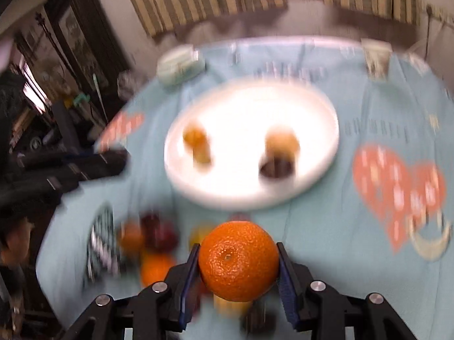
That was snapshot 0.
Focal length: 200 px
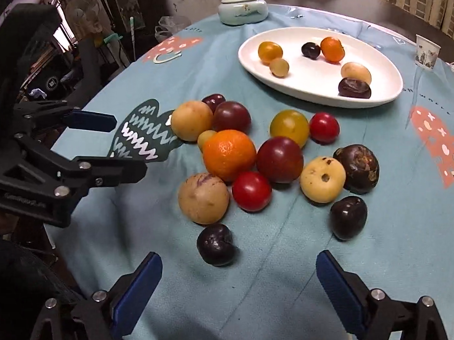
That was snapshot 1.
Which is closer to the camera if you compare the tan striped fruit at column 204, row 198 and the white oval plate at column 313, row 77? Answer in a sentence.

The tan striped fruit sits closer.

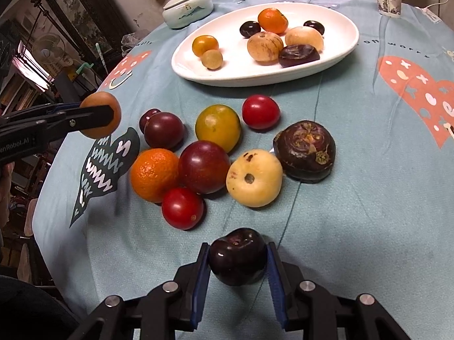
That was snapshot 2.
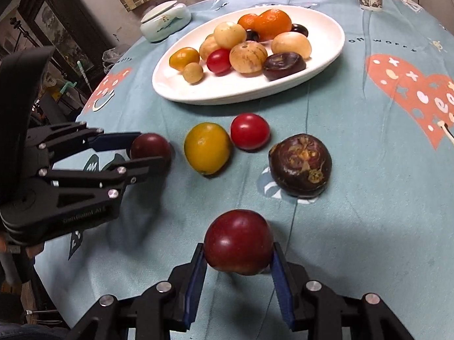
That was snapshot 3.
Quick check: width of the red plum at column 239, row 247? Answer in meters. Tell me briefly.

0.038 m or so.

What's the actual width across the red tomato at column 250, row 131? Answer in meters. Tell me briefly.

Close to 0.033 m.

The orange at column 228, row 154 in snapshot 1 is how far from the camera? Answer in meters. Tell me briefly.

Roughly 0.155 m from the viewpoint.

